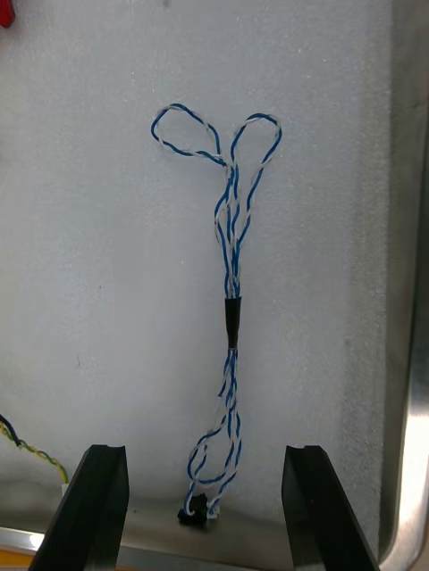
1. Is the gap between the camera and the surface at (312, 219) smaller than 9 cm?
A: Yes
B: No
B
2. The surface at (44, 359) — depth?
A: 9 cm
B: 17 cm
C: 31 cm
B
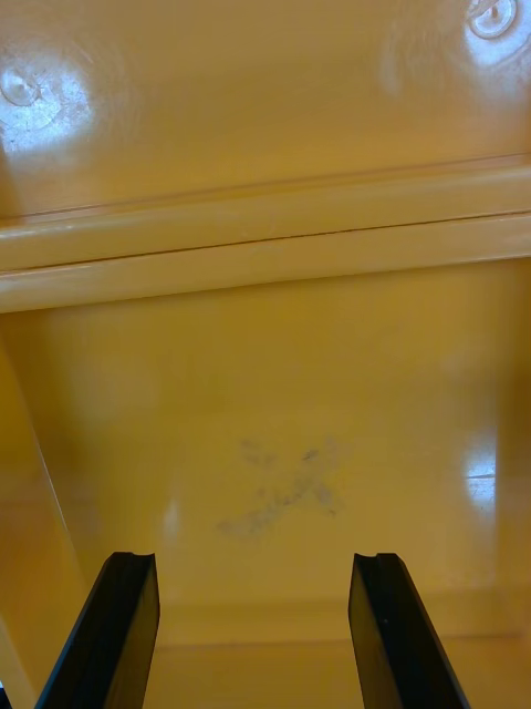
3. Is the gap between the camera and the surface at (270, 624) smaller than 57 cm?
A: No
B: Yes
B
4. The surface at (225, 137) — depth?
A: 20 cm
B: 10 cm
A
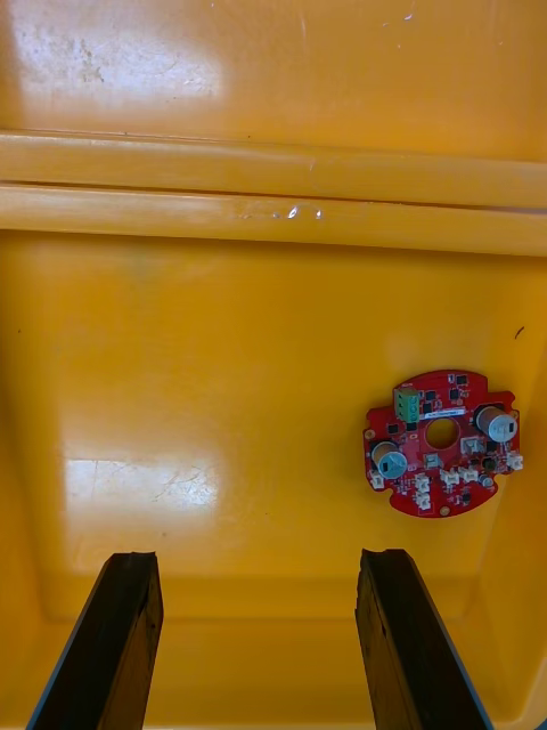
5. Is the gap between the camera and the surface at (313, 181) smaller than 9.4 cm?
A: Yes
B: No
B
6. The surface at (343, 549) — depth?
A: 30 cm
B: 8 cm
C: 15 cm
A
